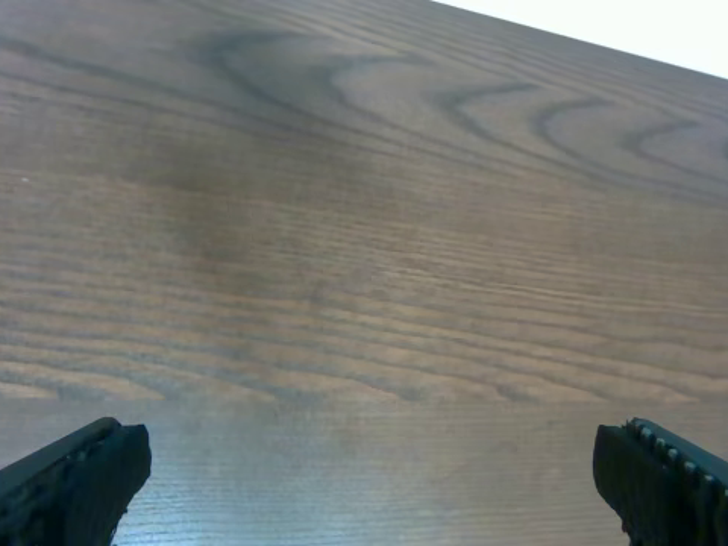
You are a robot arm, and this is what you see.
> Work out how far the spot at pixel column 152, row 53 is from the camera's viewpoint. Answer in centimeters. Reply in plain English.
It's roughly 36.1 centimetres from the lens.
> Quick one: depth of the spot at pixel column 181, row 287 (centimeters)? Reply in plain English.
The depth is 33.3 centimetres.
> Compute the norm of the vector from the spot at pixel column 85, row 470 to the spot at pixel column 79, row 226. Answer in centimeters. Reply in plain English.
Roughly 29.3 centimetres in a straight line.
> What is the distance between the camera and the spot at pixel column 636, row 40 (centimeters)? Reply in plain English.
The depth is 48.6 centimetres.
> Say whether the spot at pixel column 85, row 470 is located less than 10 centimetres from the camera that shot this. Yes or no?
yes
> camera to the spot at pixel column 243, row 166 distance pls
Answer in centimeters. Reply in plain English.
Roughly 36.2 centimetres from the viewpoint.
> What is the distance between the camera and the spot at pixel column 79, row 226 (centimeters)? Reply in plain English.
The camera is 32.3 centimetres from the spot at pixel column 79, row 226.
